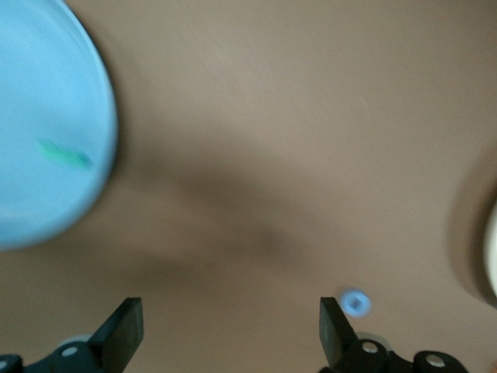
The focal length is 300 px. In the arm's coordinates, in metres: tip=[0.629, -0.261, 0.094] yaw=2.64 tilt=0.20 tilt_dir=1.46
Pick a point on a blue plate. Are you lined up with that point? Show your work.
Blue plate: at (57, 106)
Going straight down, the gripper lands at: (230, 230)
Error right in the image: about -0.123 m
Error up in the image: about 0.107 m
Image right, in the arm's axes = (cos(yaw), sin(yaw)) = (cos(2.64), sin(2.64)) = (-0.877, 0.481)
Image up, in the arm's axes = (-sin(yaw), cos(yaw)) = (-0.481, -0.877)
Move = error right * image right + error up * image up = -0.123 * (-0.877, 0.481) + 0.107 * (-0.481, -0.877) = (0.056, -0.153) m
Target = tip + move = (0.629, -0.261) + (0.056, -0.153) = (0.685, -0.414) m
Distance to move = sqrt(0.056^2 + (-0.153)^2) = 0.163 m
Lined up (within 0.02 m)? 0.163 >= 0.02, so no
